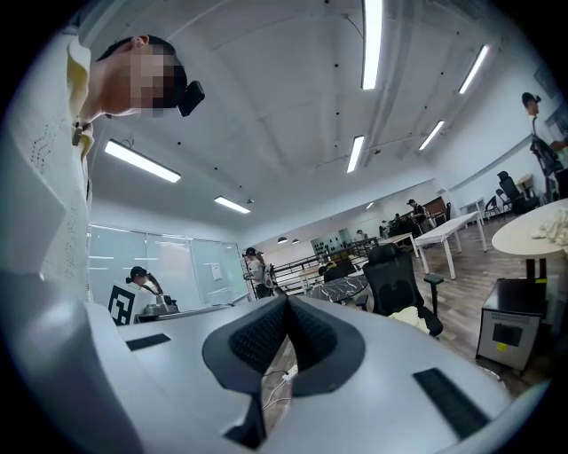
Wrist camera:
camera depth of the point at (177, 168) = 8.4 ft.
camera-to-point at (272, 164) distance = 12.0 ft.
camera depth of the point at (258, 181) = 13.8 ft.
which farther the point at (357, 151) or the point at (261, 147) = The point at (261, 147).
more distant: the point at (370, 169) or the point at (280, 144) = The point at (370, 169).
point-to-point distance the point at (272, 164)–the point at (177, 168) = 8.3 ft.
